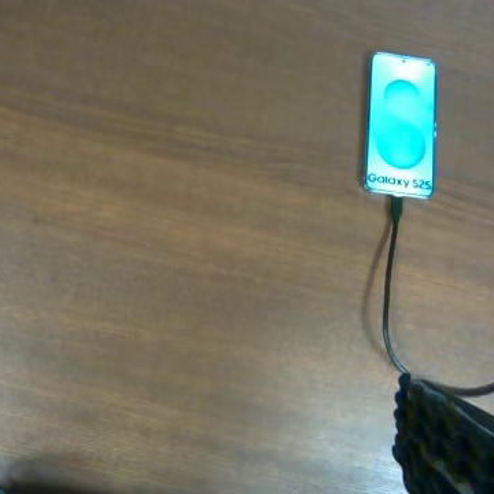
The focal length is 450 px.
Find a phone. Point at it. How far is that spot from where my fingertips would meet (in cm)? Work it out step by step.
Where the fingertips would meet: at (187, 405), depth ≈ 9.5 cm
Phone: at (402, 118), depth ≈ 44.3 cm
Forward = object depth - fingertip depth = 44.3 - 9.5 = 34.8 cm
Right of the fingertips ≈ 21.2 cm
Down from the fingertips ≈ -16.2 cm
Straight-line distance = sqrt(forward^2 + right^2 + down^2) = sqrt(34.8^2 + 21.2^2 + (-16.2)^2) = 43.9 cm
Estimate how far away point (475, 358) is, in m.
0.422
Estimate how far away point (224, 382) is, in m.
0.395
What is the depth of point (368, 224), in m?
0.430
